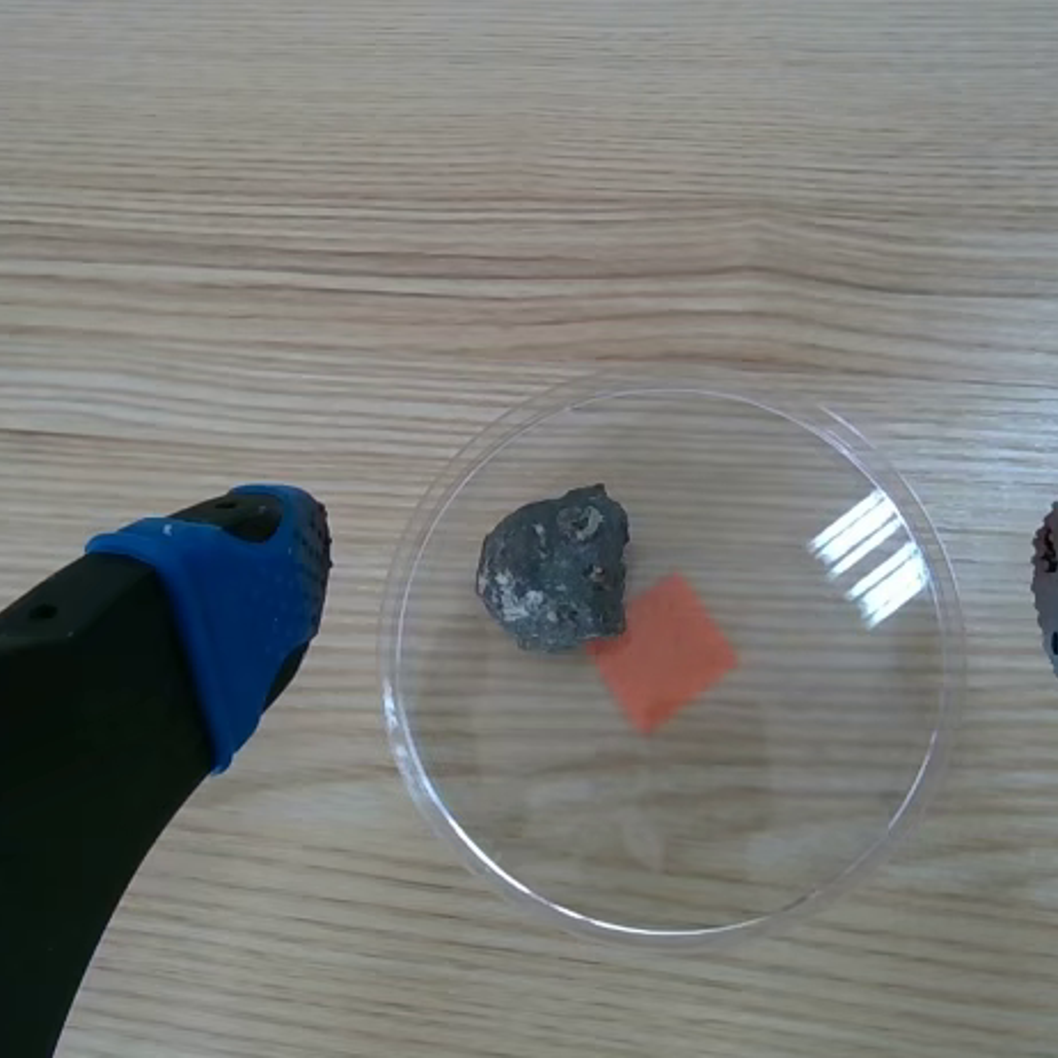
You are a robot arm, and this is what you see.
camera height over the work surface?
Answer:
approximately 6.0 in
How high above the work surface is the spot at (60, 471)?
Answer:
approximately 0.0 in
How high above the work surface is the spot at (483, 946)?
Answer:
approximately 0.0 in
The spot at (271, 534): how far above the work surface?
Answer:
approximately 2.3 in
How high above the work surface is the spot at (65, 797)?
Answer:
approximately 3.2 in
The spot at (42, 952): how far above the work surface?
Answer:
approximately 3.2 in
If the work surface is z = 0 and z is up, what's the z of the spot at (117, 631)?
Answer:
approximately 3.1 in
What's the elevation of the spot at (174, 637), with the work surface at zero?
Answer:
approximately 2.8 in
